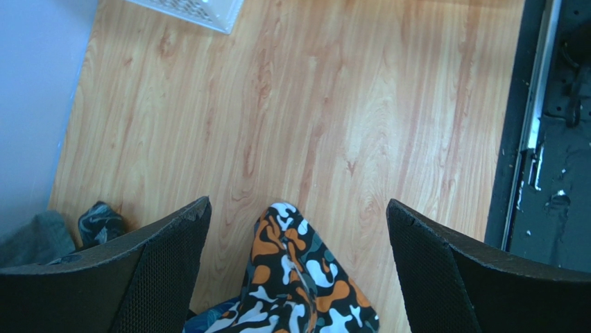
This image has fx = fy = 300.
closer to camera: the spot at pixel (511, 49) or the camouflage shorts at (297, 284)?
the camouflage shorts at (297, 284)
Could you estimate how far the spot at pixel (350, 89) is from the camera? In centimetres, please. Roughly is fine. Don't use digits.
forty-six centimetres
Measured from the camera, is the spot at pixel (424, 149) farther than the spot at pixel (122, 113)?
no
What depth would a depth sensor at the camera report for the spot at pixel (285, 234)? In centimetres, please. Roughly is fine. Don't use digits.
forty-two centimetres
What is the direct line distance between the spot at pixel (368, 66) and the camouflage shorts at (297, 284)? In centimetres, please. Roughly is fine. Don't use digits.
thirty-three centimetres
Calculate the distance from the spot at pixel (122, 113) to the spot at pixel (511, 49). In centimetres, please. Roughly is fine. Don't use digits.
sixty-three centimetres
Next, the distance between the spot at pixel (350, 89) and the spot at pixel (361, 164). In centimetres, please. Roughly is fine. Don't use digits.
twelve centimetres
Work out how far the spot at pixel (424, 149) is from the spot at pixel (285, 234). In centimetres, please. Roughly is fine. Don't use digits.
twenty-four centimetres
